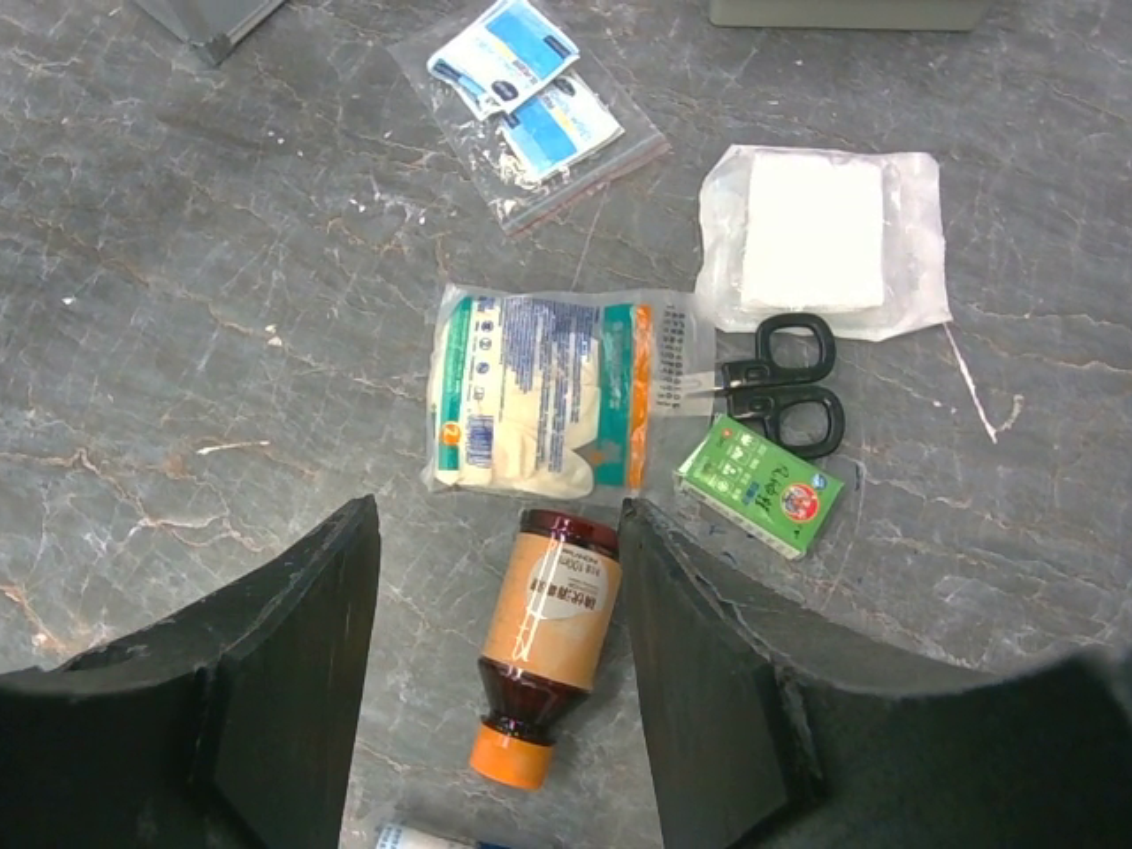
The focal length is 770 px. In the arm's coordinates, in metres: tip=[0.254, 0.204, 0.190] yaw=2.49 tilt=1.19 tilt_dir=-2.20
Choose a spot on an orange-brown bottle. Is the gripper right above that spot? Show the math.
Orange-brown bottle: pixel (554, 611)
Spot straight below the gripper: (528, 583)
Error right in the image ≈ 0.009 m
Error up in the image ≈ -0.011 m
Image right, in the arm's axes = (cos(yaw), sin(yaw)) = (cos(2.49), sin(2.49)) = (-0.795, 0.606)
Image up, in the arm's axes = (-sin(yaw), cos(yaw)) = (-0.606, -0.795)
Move = error right * image right + error up * image up = 0.009 * (-0.795, 0.606) + (-0.011) * (-0.606, -0.795) = (0.000, 0.014) m
Goal = tip + move = (0.254, 0.204) + (0.000, 0.014) = (0.254, 0.218) m
Length of the move = sqrt(0.000^2 + 0.014^2) = 0.014 m
Lined up (within 0.02 m)? 0.014 < 0.02, so yes
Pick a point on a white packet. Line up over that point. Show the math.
White packet: pixel (913, 246)
Spot straight below the gripper: (528, 583)
Error right in the image ≈ 0.175 m
Error up in the image ≈ 0.151 m
Image right, in the arm's axes = (cos(yaw), sin(yaw)) = (cos(2.49), sin(2.49)) = (-0.795, 0.606)
Image up, in the arm's axes = (-sin(yaw), cos(yaw)) = (-0.606, -0.795)
Move = error right * image right + error up * image up = 0.175 * (-0.795, 0.606) + 0.151 * (-0.606, -0.795) = (-0.231, -0.014) m
Goal = tip + move = (0.254, 0.204) + (-0.231, -0.014) = (0.023, 0.190) m
Length of the move = sqrt((-0.231)^2 + (-0.014)^2) = 0.231 m
Lined up before moving (within 0.02 m)? 0.231 >= 0.02, so no
